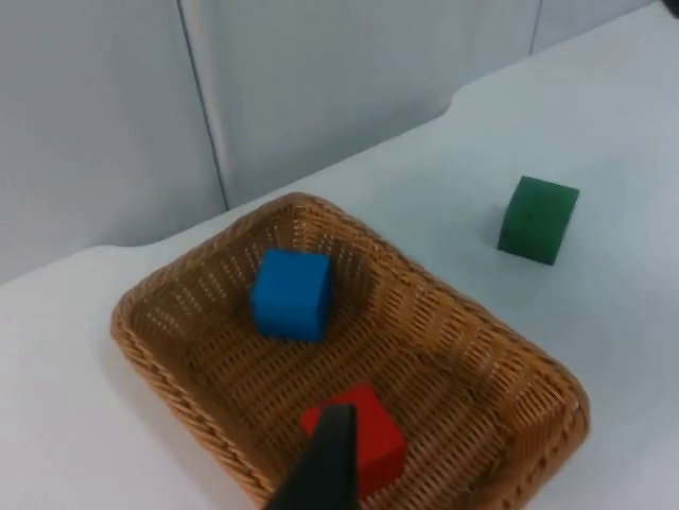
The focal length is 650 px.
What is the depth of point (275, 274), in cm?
47.9
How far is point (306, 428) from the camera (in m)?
0.40
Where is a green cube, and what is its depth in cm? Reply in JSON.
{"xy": [538, 213], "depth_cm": 53.2}
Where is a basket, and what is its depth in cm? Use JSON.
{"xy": [491, 414], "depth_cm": 45.6}
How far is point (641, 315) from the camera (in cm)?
52.5
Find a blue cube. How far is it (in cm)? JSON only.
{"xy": [293, 286], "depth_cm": 47.2}
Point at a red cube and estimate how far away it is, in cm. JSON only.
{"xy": [380, 443], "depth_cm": 39.2}
